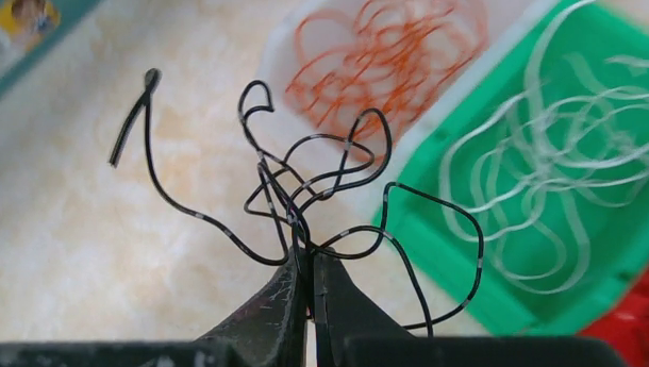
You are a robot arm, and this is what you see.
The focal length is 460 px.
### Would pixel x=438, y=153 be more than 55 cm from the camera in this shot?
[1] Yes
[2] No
[2]

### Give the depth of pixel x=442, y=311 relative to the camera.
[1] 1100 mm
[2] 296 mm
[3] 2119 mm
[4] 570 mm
[2]

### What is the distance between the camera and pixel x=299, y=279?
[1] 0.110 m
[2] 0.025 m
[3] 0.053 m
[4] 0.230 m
[1]

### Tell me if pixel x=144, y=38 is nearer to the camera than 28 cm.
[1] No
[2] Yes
[1]

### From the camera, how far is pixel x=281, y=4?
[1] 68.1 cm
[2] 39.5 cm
[2]

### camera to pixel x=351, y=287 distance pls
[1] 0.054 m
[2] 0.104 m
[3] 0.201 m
[2]

